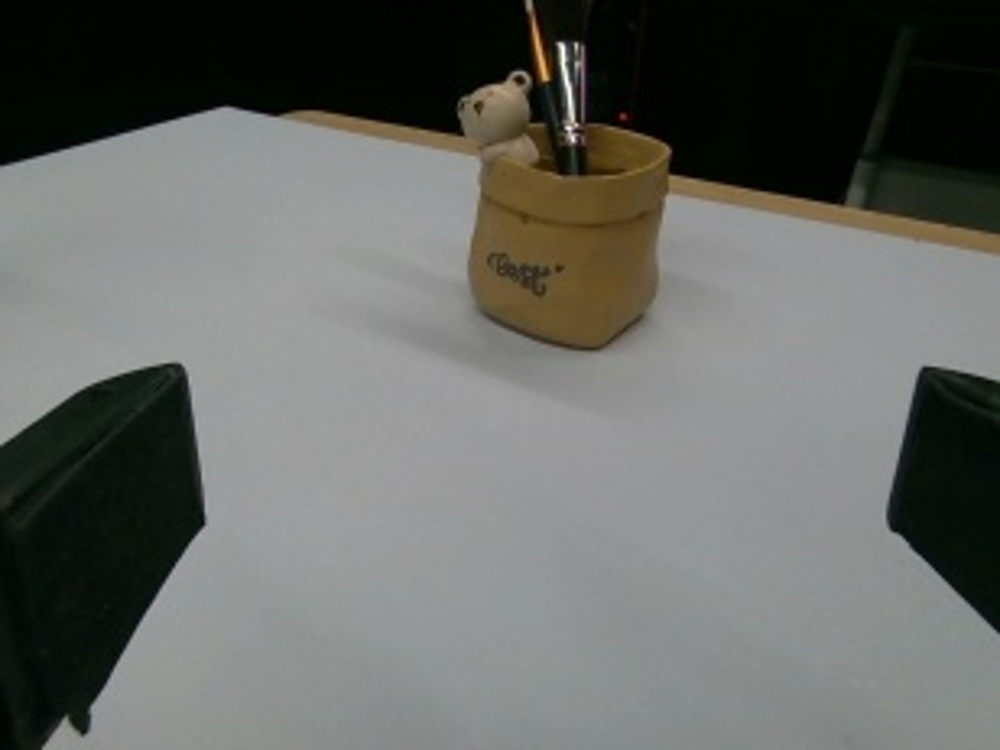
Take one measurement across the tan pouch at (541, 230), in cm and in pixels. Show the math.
Physical size ≈ 7.5 cm
Edge pixels: (476, 224), (653, 242)
Size in the image = √((653 − 476)² + (242 − 224)²) = 178 px
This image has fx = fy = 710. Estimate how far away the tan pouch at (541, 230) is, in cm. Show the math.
Depth = focal length × physical size ÷ size in the image = 710 × 7.5 ÷ 178 = 29.9 cm
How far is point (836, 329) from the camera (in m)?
0.31
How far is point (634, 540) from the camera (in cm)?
21.3
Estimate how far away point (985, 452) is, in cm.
7.6
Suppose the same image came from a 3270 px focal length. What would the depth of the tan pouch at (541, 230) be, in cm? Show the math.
Depth = focal length × physical size ÷ size in the image = 3270 × 7.5 ÷ 178 = 137.8 cm
